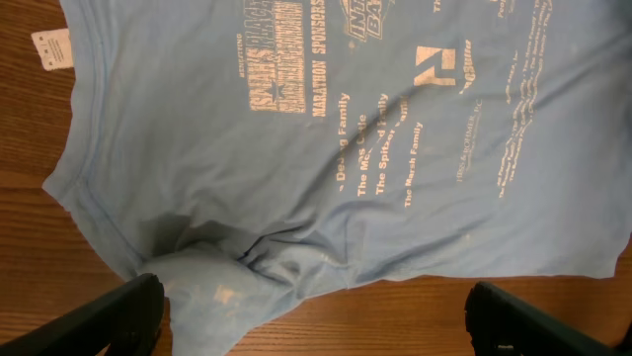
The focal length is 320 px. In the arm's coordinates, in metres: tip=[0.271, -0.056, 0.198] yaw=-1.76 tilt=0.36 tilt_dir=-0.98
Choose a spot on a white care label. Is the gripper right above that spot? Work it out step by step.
White care label: at (51, 41)
Going straight down, the gripper lands at: (257, 170)
Offset right in the image ≈ -0.147 m
Offset up in the image ≈ 0.102 m
Image right, in the arm's axes = (cos(yaw), sin(yaw)) = (cos(-1.76), sin(-1.76)) = (-0.188, -0.982)
Image up, in the arm's axes = (-sin(yaw), cos(yaw)) = (0.982, -0.188)
Move = offset right · image right + offset up · image up = -0.147 · (-0.188, -0.982) + 0.102 · (0.982, -0.188) = (0.128, 0.125) m
New position = tip + move = (0.271, -0.056) + (0.128, 0.125) = (0.399, 0.069) m
Length of the move = √(0.128² + 0.125²) = 0.179 m
Lined up (within 0.02 m)? 0.179 ≥ 0.02, so no
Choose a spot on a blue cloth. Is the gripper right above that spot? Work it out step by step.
Blue cloth: at (326, 146)
Going straight down, the gripper lands at: (257, 170)
Offset right in the image ≈ 0.064 m
Offset up in the image ≈ 0.021 m
Image right, in the arm's axes = (cos(yaw), sin(yaw)) = (cos(-1.76), sin(-1.76)) = (-0.188, -0.982)
Image up, in the arm's axes = (-sin(yaw), cos(yaw)) = (0.982, -0.188)
Move = offset right · image right + offset up · image up = 0.064 · (-0.188, -0.982) + 0.021 · (0.982, -0.188) = (0.009, -0.067) m
New position = tip + move = (0.271, -0.056) + (0.009, -0.067) = (0.280, -0.123) m
Length of the move = √(0.009² + (-0.067)²) = 0.068 m
Lined up (within 0.02 m)? 0.068 ≥ 0.02, so no
